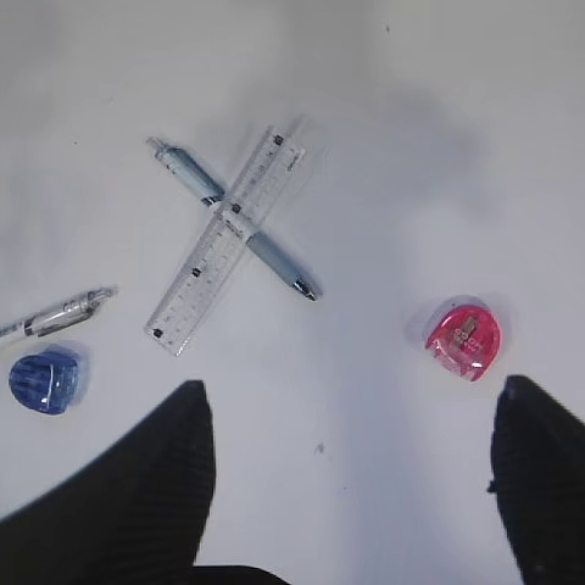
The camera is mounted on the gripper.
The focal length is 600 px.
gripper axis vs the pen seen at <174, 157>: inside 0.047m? Nope.
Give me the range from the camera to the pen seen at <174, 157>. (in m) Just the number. 0.383
